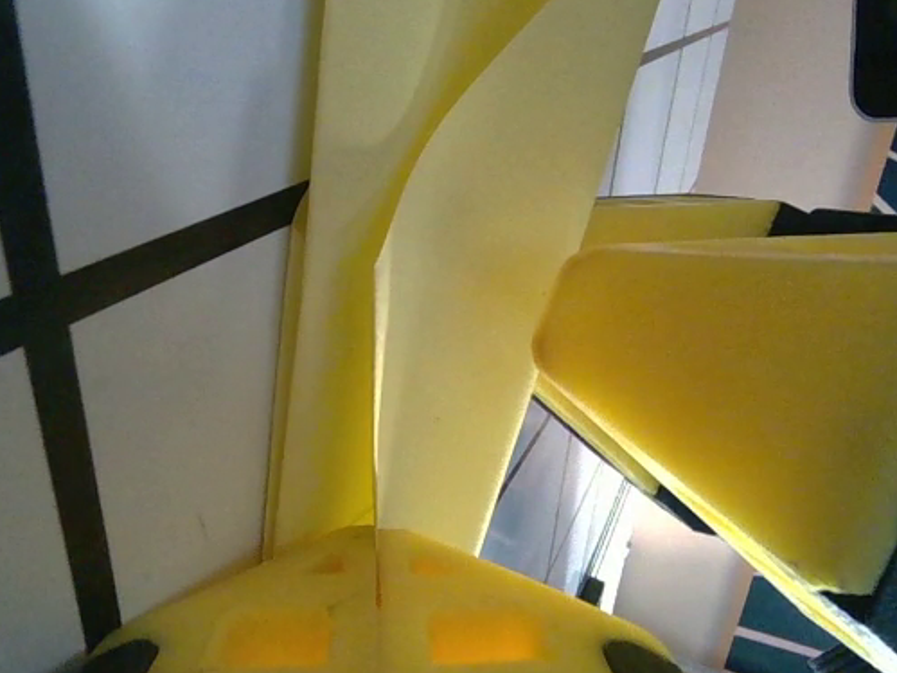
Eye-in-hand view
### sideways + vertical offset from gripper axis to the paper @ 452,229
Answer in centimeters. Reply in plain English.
To center the paper @ 452,229 on the tool axis, the gripper moves 1.1 centimeters to the right and 4.0 centimeters up.

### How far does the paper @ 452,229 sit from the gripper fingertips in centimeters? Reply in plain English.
The distance from the fingertips to the paper @ 452,229 is 4.5 centimeters.

